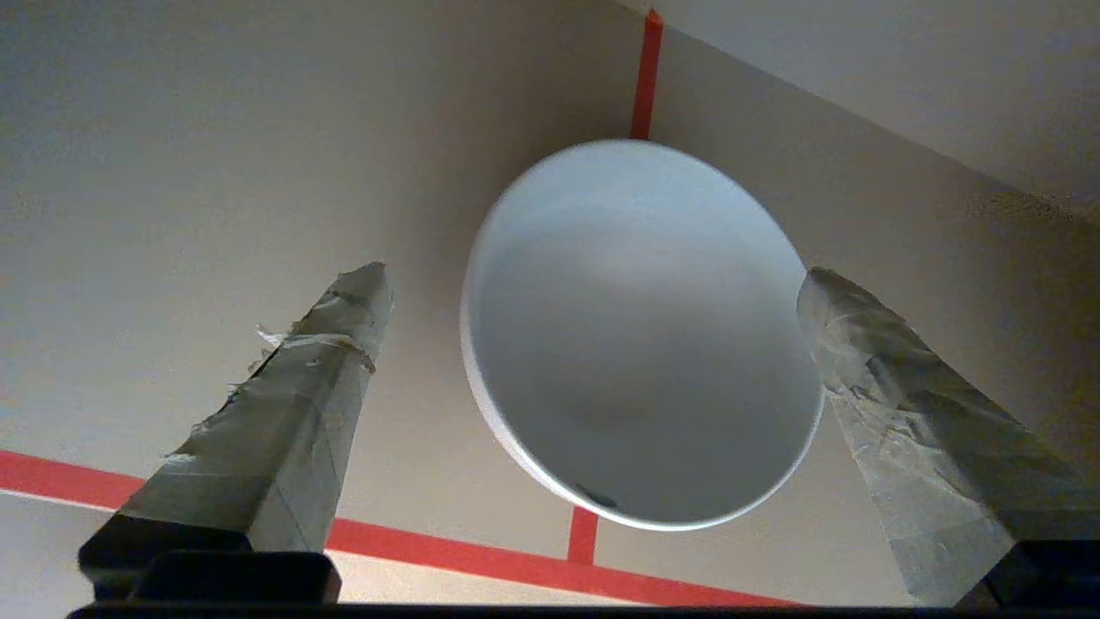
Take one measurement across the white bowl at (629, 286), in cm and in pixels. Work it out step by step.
Actual size ≈ 11.2 cm
Endpoints: (610, 141), (663, 530)
Apparent size = sqrt((663 - 610)^2 + (530 - 141)^2) = 393 px
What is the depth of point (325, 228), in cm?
19.1
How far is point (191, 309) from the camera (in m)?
0.171
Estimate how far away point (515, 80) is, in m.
0.235
